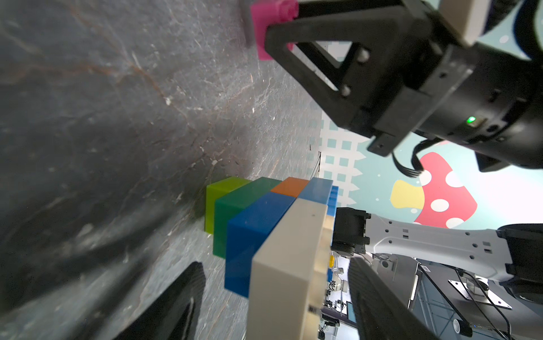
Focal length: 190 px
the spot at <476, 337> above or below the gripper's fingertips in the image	below
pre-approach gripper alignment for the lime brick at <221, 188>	left by 3.5 centimetres and up by 1.8 centimetres
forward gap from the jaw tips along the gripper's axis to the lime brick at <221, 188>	4.4 centimetres
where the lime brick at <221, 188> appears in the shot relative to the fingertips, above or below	above
